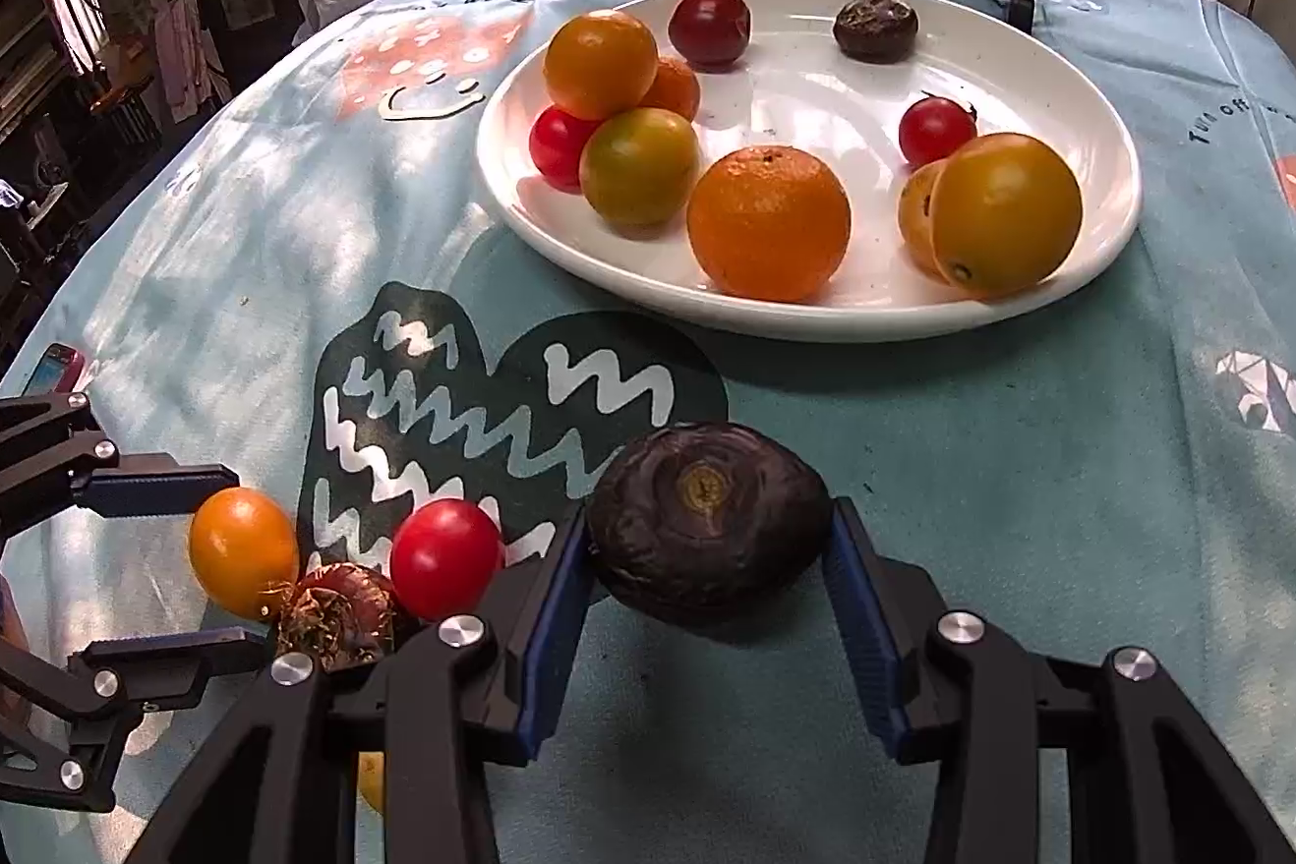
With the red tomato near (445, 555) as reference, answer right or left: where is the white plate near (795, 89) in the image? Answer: Right
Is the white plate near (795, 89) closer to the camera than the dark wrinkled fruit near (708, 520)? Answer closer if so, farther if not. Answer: Farther
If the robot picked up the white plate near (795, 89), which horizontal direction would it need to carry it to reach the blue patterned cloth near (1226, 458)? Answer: Right
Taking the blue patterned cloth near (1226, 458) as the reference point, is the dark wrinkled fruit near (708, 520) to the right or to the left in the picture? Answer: Left
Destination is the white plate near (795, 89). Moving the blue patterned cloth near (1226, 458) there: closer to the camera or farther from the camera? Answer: Farther
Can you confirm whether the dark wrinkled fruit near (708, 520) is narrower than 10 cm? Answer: Yep
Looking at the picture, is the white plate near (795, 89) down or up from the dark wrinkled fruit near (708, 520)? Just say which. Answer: Up
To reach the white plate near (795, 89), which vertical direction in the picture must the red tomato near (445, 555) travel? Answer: Up
